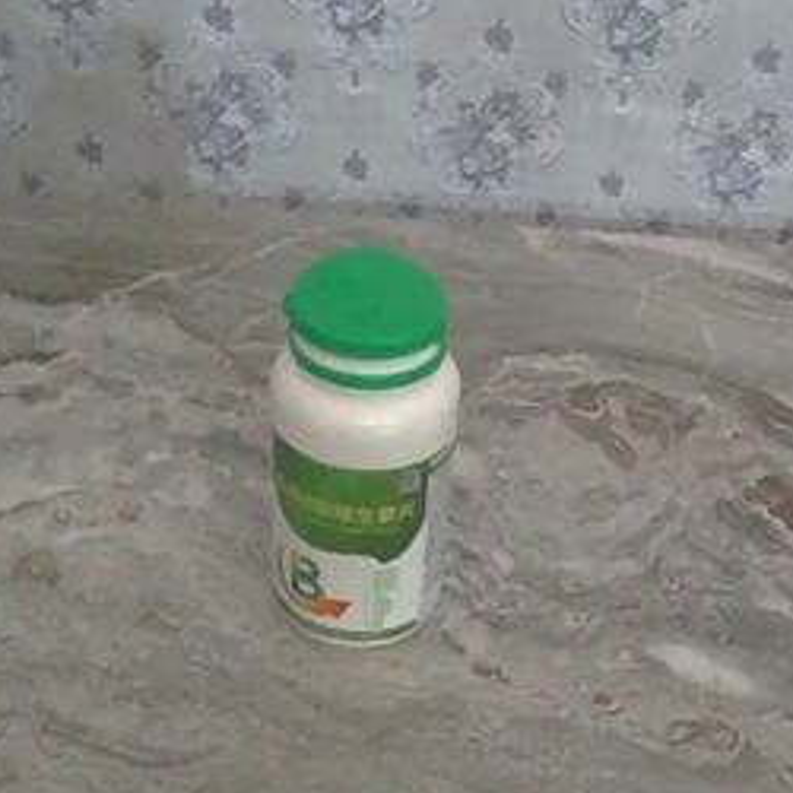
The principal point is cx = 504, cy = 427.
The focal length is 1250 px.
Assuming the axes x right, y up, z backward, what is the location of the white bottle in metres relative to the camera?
(-0.035, -0.005, -0.312)
